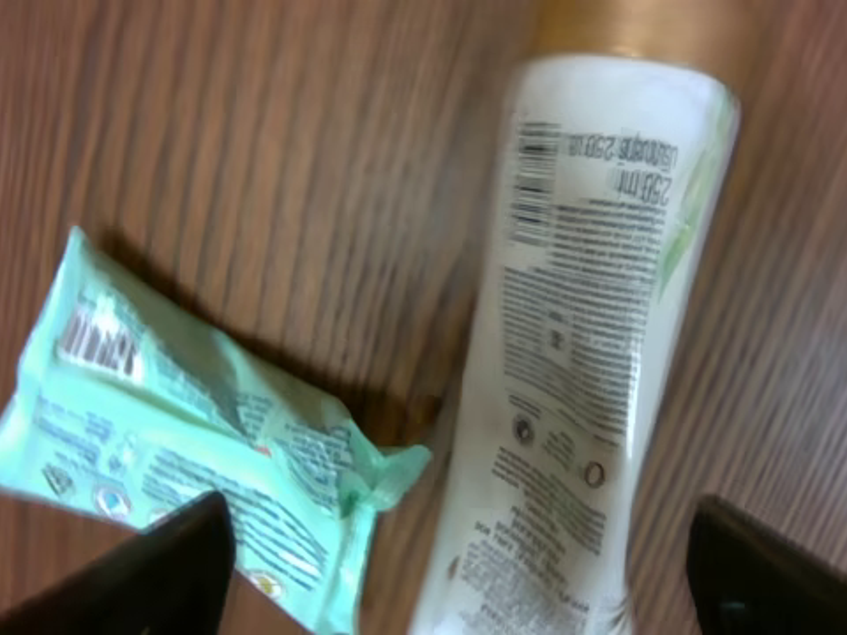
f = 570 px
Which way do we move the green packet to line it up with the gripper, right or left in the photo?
right

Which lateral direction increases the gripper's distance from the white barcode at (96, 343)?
right

